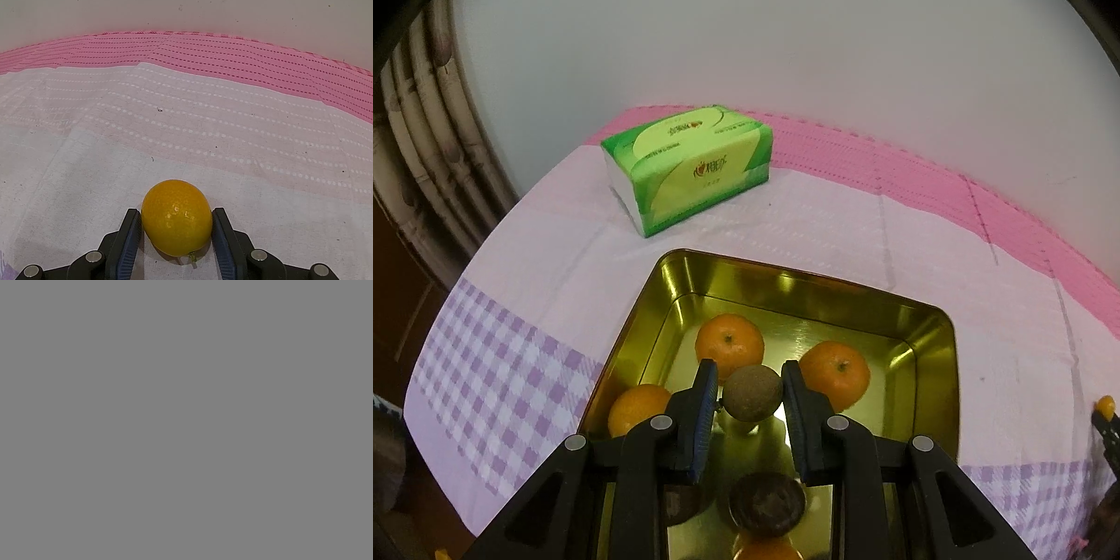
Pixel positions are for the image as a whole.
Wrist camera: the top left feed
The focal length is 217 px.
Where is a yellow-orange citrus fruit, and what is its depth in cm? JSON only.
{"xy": [176, 226], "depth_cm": 9.3}
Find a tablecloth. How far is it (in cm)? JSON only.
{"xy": [177, 133], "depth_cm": 17.2}
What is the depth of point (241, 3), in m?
0.272
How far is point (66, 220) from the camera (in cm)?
12.3
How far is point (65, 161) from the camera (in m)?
0.153
